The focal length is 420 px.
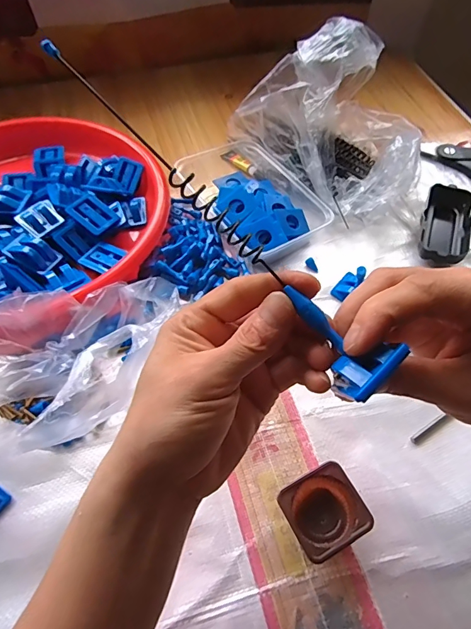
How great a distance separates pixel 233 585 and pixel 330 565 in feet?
0.23

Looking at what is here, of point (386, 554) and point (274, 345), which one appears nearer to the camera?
point (274, 345)

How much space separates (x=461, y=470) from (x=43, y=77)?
0.76 m

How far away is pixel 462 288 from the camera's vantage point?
18.6 cm

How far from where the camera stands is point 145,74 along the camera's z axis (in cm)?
69.7

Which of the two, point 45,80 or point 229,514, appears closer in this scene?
point 229,514

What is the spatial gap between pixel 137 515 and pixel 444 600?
9.20 inches

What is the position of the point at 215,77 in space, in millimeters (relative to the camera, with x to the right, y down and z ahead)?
(-28, -372, 683)

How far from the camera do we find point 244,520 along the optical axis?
0.32 m

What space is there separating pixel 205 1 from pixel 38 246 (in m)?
0.49

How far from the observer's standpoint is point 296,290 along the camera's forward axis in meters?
0.21

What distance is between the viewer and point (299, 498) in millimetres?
321

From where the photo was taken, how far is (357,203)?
473 mm

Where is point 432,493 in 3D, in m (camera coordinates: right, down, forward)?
(0.156, 0.142, 0.319)

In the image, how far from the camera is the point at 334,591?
0.29 metres

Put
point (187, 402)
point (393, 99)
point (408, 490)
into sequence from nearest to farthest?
1. point (187, 402)
2. point (408, 490)
3. point (393, 99)

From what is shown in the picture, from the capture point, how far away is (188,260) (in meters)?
0.44

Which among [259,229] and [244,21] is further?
[244,21]

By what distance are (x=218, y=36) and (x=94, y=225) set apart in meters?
0.44

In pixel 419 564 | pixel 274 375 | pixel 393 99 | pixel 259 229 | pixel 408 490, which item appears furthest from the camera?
pixel 393 99

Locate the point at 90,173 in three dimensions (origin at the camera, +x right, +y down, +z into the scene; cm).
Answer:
(-16.8, -16.4, 51.7)

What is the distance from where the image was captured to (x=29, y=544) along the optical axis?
0.31 m
